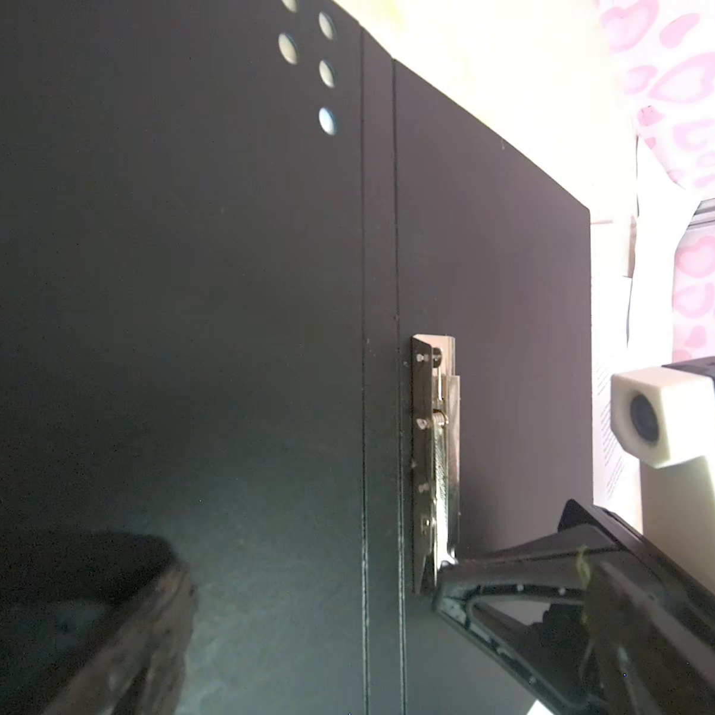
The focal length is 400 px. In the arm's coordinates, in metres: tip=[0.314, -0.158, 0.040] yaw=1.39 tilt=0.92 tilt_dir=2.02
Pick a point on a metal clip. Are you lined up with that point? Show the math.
Metal clip: pixel (433, 348)
Spot straight below the gripper: (286, 540)
Gap right in the image ~ 0.066 m
Gap up in the image ~ 0.055 m
Image right, in the arm's axes = (cos(yaw), sin(yaw)) = (cos(1.39), sin(1.39)) = (0.180, 0.984)
Image up, in the arm's axes = (-sin(yaw), cos(yaw)) = (-0.984, 0.180)
Move = gap right * image right + gap up * image up = 0.066 * (0.180, 0.984) + 0.055 * (-0.984, 0.180) = (-0.042, 0.075) m
Target = tip + move = (0.314, -0.158) + (-0.042, 0.075) = (0.272, -0.083) m
Distance to move = sqrt((-0.042)**2 + 0.075**2) = 0.086 m
Lined up (within 0.02 m)? 0.086 >= 0.02, so no
